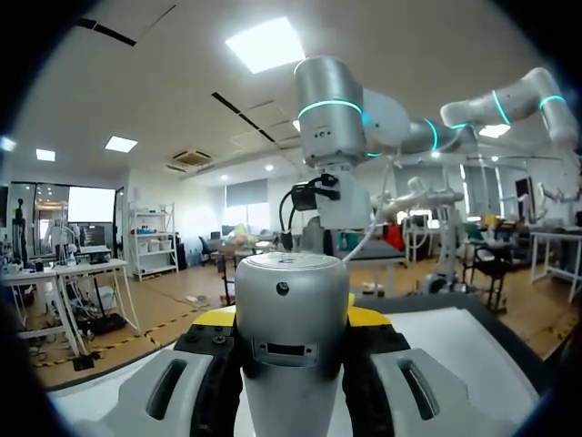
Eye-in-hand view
Input: closer one? the spot at (398, 88) / the probe at (291, 318)
Output: The probe at (291, 318).
Input: Straight-line distance, the spot at (145, 135) to the spot at (339, 116)?
Output: 3.52 metres.
Input: Estimate how far from the lens the spot at (165, 123) is.
Output: 2.12 metres.
Input: Depth check: which is nearer the camera, the spot at (145, 135) or the spot at (339, 116)?
Output: The spot at (339, 116).
